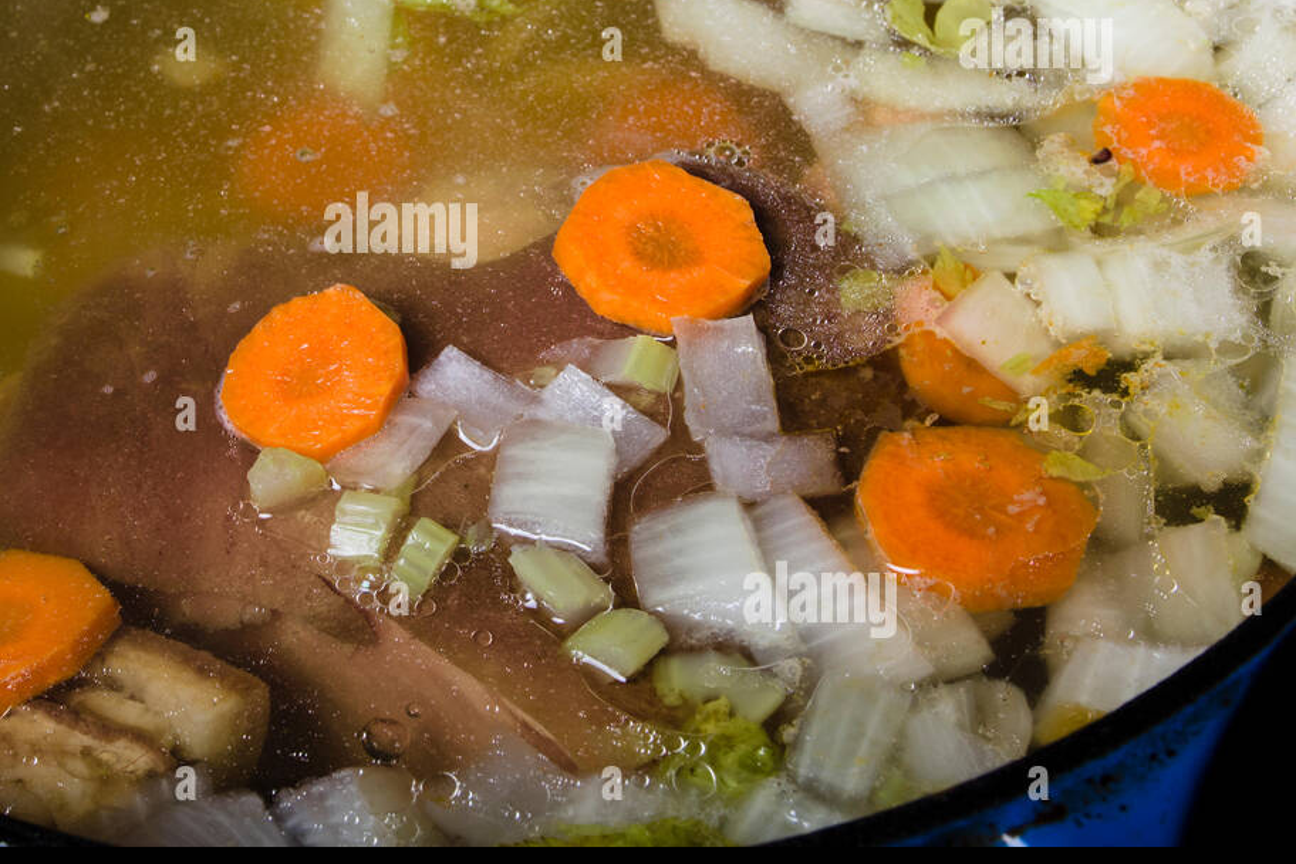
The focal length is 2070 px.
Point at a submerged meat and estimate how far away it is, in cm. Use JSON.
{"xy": [259, 579], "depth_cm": 27.6}
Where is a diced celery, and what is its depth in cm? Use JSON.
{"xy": [716, 681], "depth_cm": 26.3}
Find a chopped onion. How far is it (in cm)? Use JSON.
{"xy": [749, 39], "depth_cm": 33.8}
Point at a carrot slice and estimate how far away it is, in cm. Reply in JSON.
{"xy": [974, 516], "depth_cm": 27.4}
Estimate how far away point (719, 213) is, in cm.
30.9
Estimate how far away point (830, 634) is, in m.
0.27
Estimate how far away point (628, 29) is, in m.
0.34
